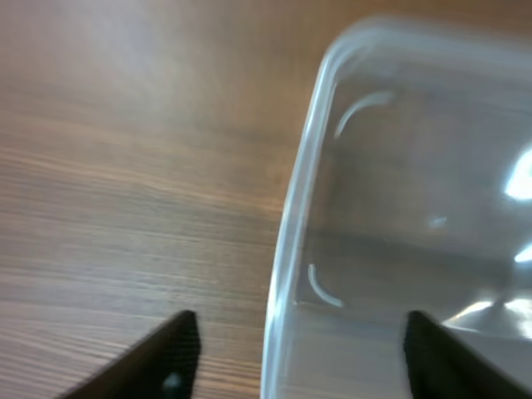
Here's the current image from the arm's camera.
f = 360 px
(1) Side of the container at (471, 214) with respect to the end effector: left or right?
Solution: right
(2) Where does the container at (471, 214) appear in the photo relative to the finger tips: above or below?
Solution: above
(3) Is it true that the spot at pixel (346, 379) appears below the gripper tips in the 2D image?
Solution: yes
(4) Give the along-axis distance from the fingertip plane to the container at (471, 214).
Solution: 14.0 centimeters
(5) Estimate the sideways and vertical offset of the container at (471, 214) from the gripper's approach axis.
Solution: 11.1 centimeters to the right, 4.1 centimeters down
